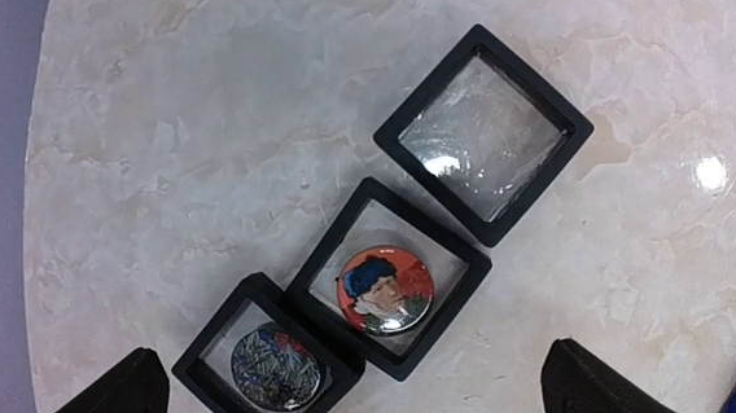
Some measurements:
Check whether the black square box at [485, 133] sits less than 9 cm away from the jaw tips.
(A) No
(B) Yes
A
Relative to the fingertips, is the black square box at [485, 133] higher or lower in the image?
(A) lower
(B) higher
B
